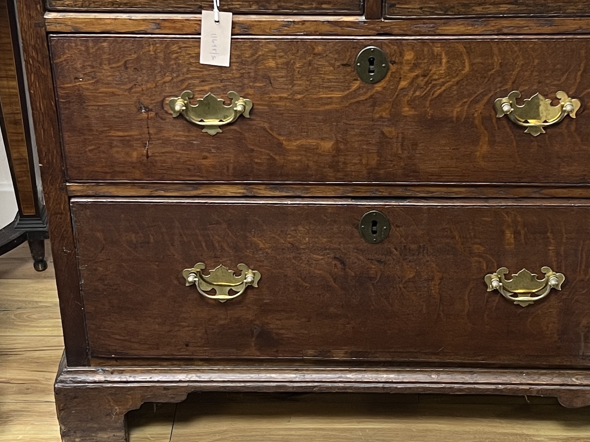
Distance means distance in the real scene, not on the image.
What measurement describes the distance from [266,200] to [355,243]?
0.15 meters

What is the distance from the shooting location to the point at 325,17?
4.86 feet

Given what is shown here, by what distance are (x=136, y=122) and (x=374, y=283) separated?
1.44ft

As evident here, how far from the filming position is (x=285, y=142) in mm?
1584

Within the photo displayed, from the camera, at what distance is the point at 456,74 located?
1513mm

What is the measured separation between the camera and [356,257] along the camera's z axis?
1.69 metres

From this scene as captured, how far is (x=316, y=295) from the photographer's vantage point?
1.73 metres

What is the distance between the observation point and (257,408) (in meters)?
1.97

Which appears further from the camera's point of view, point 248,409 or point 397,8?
point 248,409

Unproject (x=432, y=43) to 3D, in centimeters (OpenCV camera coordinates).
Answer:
(19, -24, 149)

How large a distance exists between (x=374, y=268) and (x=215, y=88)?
379 millimetres

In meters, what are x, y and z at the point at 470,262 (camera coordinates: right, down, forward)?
(0.27, 0.06, 1.68)

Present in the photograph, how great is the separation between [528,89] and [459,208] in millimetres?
216

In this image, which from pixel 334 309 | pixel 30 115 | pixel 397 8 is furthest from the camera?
pixel 30 115

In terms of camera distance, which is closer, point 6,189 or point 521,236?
point 521,236

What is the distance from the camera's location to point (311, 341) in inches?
69.9

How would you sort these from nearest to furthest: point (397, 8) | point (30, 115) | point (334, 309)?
point (397, 8) → point (334, 309) → point (30, 115)

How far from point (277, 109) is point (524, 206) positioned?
391 millimetres

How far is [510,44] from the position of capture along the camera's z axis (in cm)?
148

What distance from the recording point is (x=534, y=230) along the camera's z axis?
1.64 metres

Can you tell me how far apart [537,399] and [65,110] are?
38.2 inches

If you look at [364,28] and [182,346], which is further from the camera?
[182,346]

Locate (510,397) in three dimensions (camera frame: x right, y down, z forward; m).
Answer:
(0.38, 0.31, 1.97)
